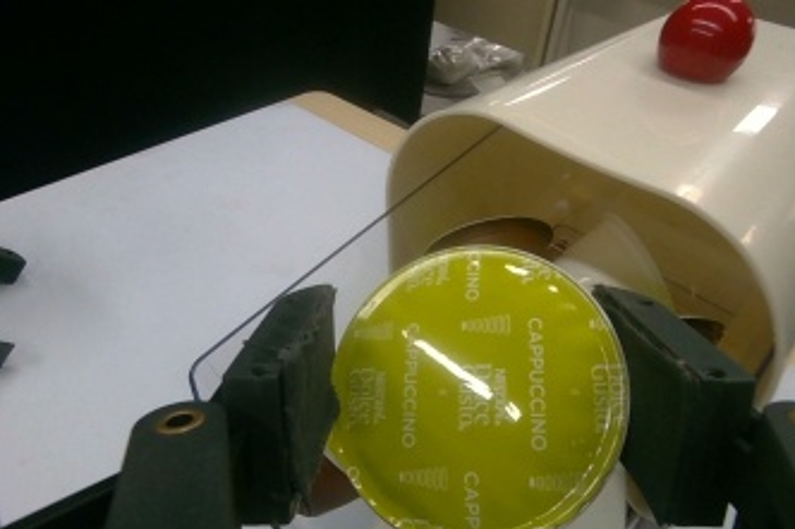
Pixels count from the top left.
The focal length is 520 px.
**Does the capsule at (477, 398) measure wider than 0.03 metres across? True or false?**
true

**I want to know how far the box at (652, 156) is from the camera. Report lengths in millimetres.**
123 millimetres

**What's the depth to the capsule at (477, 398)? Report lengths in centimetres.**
8.7 centimetres

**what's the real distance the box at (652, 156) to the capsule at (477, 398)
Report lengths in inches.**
3.0 inches

